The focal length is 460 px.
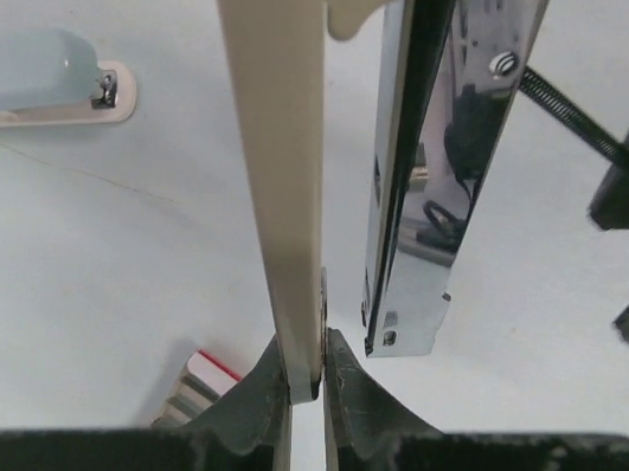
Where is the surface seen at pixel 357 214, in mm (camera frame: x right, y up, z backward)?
(21, 10, -232)

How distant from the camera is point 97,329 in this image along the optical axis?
24.9 cm

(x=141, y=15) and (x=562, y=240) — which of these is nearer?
(x=562, y=240)

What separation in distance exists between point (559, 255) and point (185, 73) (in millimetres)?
209

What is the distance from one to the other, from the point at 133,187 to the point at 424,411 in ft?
0.623

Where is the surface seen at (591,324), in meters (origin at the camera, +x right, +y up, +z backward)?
(0.132, -0.043, -0.217)

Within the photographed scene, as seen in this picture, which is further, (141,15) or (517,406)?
(141,15)

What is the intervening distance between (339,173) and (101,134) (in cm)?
13.1

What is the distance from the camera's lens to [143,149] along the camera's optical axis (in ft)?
0.809

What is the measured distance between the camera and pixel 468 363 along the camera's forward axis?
0.225 metres

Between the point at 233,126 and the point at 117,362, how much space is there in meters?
0.141

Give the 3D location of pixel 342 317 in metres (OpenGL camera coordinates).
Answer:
(0.014, -0.042, -0.232)

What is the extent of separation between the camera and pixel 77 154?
25.1 cm

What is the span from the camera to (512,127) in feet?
0.733

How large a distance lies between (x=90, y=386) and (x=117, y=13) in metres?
0.202

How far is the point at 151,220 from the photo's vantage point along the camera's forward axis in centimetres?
24.6

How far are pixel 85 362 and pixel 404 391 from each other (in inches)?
6.76

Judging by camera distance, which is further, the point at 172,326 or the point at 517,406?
the point at 172,326

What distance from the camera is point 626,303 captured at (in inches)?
8.48

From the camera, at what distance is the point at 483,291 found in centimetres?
22.4

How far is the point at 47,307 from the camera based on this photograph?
0.830 feet
